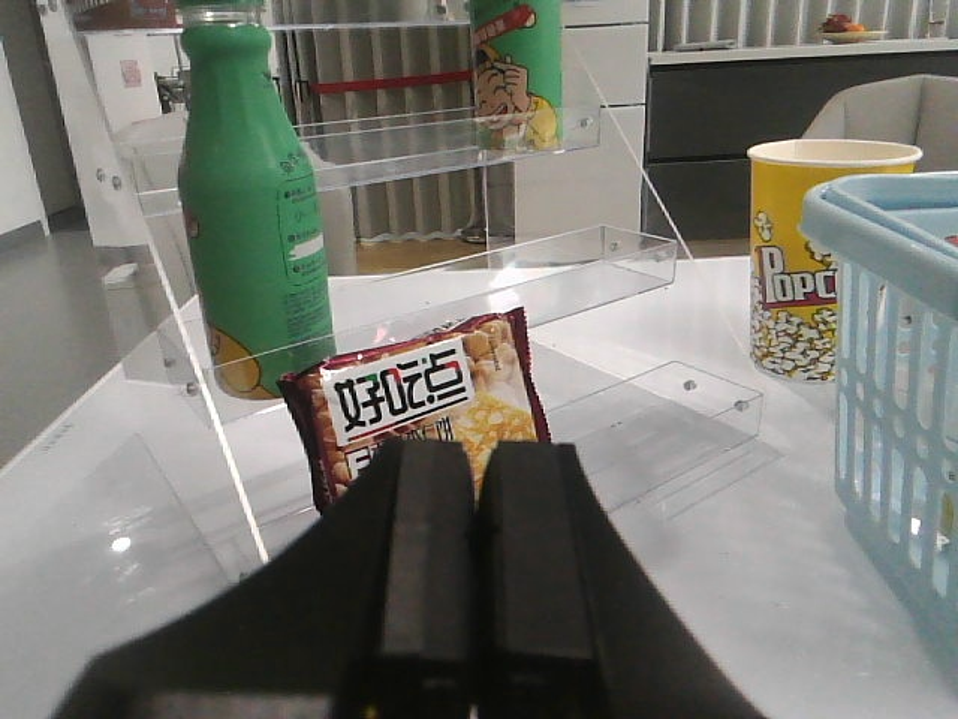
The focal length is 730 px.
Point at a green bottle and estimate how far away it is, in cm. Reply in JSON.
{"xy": [256, 225], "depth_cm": 35.1}
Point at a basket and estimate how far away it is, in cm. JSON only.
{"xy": [898, 345], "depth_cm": 33.9}
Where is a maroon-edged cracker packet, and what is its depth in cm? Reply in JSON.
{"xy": [421, 402], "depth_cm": 37.2}
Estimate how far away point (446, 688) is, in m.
0.072
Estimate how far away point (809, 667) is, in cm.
32.9
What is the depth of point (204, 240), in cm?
35.7
